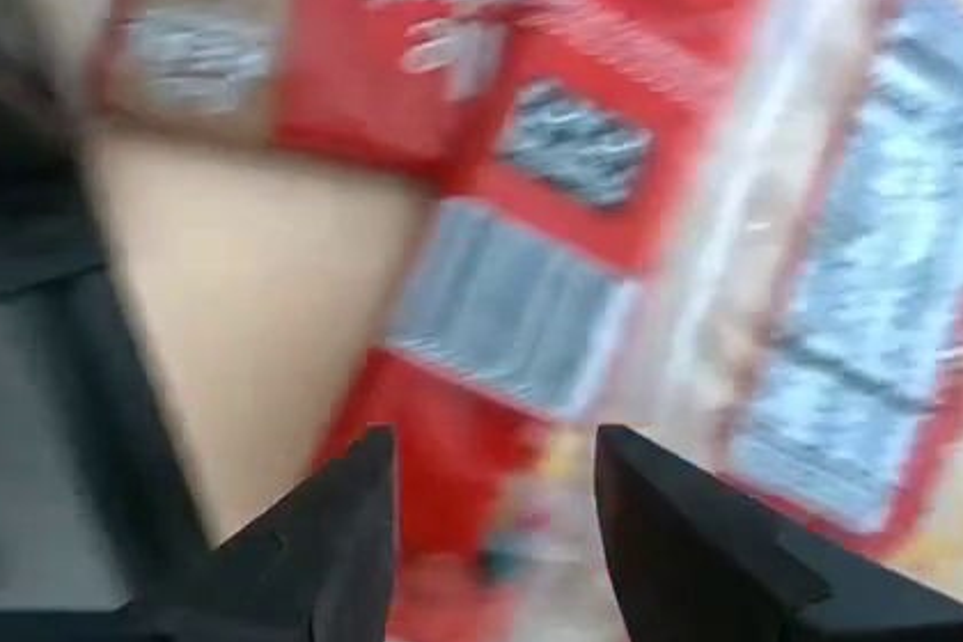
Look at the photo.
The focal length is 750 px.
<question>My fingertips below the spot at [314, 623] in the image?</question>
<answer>no</answer>
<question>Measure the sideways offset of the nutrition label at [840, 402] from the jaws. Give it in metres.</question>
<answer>0.062 m right</answer>
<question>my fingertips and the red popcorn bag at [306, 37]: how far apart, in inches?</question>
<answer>3.1 in</answer>
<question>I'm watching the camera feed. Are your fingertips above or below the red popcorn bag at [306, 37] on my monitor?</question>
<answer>below</answer>
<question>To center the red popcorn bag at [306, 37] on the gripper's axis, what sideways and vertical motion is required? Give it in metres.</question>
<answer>0.033 m left, 0.057 m up</answer>
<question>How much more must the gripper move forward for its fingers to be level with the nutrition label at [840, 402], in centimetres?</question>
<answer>2.4 cm</answer>
